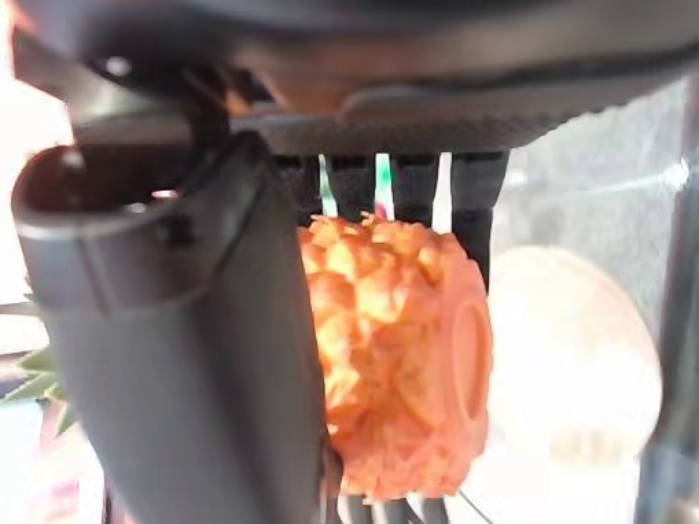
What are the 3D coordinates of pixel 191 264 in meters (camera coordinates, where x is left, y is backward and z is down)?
(0.016, -0.044, 0.000)

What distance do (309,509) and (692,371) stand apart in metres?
0.28

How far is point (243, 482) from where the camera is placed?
5.5 cm

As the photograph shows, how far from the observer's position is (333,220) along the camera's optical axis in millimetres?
124

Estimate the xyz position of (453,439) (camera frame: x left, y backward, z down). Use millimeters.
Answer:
(-27, -104, 46)

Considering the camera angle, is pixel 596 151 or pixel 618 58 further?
pixel 596 151

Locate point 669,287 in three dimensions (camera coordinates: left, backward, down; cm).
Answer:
(-19.9, -24.7, 1.6)

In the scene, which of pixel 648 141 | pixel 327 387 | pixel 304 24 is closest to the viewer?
pixel 304 24

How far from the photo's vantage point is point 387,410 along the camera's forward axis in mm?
99

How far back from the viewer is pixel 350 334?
0.329 feet

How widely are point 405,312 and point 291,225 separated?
0.05 meters

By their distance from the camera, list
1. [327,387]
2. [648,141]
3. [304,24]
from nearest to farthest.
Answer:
[304,24], [327,387], [648,141]

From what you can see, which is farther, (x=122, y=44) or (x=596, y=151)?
(x=596, y=151)

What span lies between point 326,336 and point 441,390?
0.03 m

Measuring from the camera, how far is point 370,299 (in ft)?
0.34

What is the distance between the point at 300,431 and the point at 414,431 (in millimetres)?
46

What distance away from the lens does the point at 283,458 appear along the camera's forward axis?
60mm

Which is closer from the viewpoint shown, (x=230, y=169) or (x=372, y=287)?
(x=230, y=169)

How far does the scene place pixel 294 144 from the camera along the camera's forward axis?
0.09m

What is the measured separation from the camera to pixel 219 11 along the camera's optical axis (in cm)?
4.1

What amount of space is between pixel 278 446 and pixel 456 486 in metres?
0.07

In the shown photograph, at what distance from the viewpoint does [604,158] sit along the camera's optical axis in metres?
0.29
